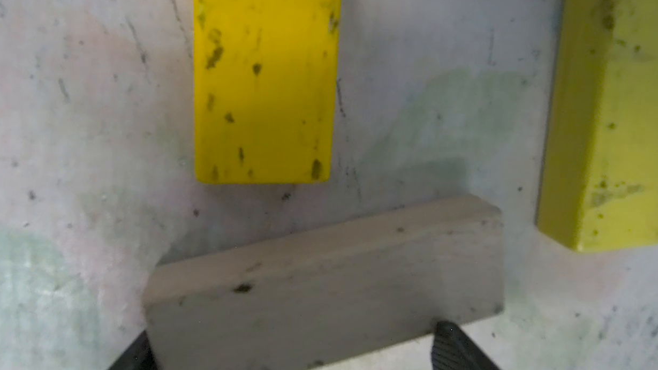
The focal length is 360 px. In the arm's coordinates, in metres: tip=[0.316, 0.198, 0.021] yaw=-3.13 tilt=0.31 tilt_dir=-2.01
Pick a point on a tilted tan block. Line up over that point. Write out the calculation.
Tilted tan block: at (323, 290)
Going straight down, the gripper lands at: (292, 339)
Gap right in the picture ≈ 0.006 m
Gap up in the picture ≈ 0.018 m
Picture right, in the arm's axes = (cos(yaw), sin(yaw)) = (cos(-3.13), sin(-3.13)) = (-1.000, -0.012)
Picture up, in the arm's axes = (-sin(yaw), cos(yaw)) = (0.012, -1.000)
Move = gap right × picture right + gap up × picture up = 0.006 × (-1.000, -0.012) + 0.018 × (0.012, -1.000) = (-0.006, -0.018) m
Goal = tip + move = (0.316, 0.198) + (-0.006, -0.018) = (0.310, 0.180) m
Distance to move = √((-0.006)² + (-0.018)²) = 0.019 m
Already lined up (within 0.02 m)? 0.019 < 0.02, so yes
